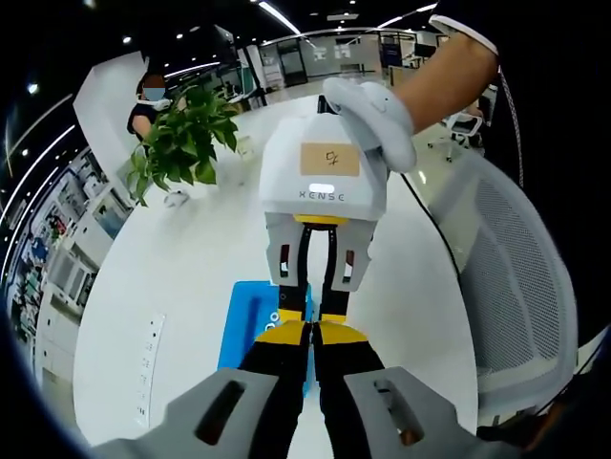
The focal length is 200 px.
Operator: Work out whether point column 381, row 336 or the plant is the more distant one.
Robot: The plant.
